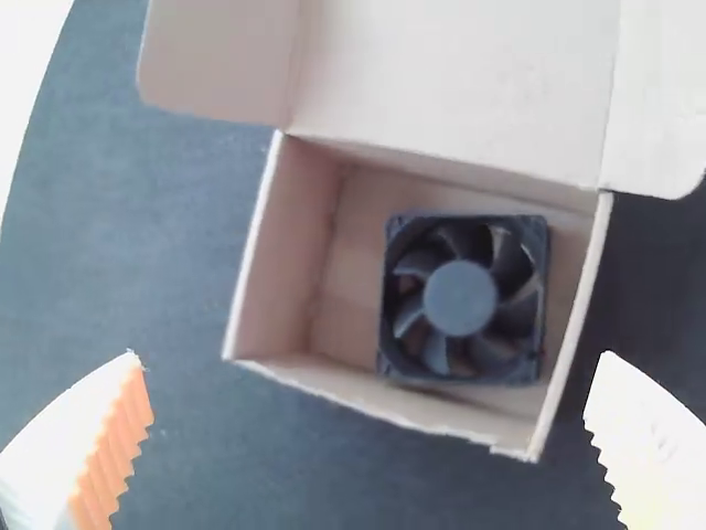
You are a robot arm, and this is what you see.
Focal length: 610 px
How far from the spot at pixel <248, 455> is the spot at pixel <182, 484>?
[A] 2.8in
[B] 1.9in
[A] 2.8in
Which is further off, the spot at pixel <248, 455> or the spot at pixel <420, 377>?
[A] the spot at pixel <420, 377>
[B] the spot at pixel <248, 455>
[B] the spot at pixel <248, 455>
The spot at pixel <376, 320> is how far from the camera?
[A] 9.6in
[B] 14.9in
[C] 35.5in
[D] 23.0in
[B] 14.9in
Is the spot at pixel <683, 345> more in the foreground than the spot at pixel <182, 484>?
[A] Yes
[B] No
[A] Yes
What's the depth of the spot at pixel <78, 325> in this frame?
[A] 18.9in
[B] 5.0in
[C] 9.7in
[D] 2.5in
[A] 18.9in
Can you tell if the spot at pixel <573, 242> is more than 25in away from the camera?
[A] No
[B] Yes
[A] No
Estimate how far the spot at pixel <78, 325> lies from the spot at pixel <376, 320> in the physical scene.
[A] 17.9in
[B] 10.9in
[C] 6.6in
[B] 10.9in
